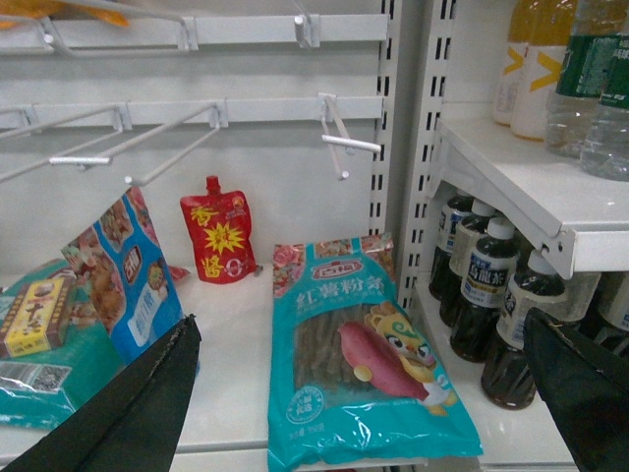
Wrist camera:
> i need the depth for the teal snack bag at pixel (364, 364)
Give it in centimetres. Format: JSON
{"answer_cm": 42.9}
> Taking depth into account, what's the distance between pixel (162, 316) and the teal snack bag at pixel (364, 364) (centimetres)? Format: JSON
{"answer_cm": 22.6}
> Give me the depth of pixel (365, 246). Give it in centimetres. Format: JSON
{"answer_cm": 66.3}
> What depth would a depth sensor at the camera report for pixel (500, 365) (centimetres)? Format: JSON
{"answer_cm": 47.7}
> Which is at less depth: pixel (261, 145) or pixel (124, 205)? Format: JSON
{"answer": "pixel (124, 205)"}
> Camera-to-pixel (572, 140) range (centimetres)? Format: JSON
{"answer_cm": 41.4}
> Depth to pixel (86, 383), please. Give it in centimetres. Format: JSON
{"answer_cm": 42.2}
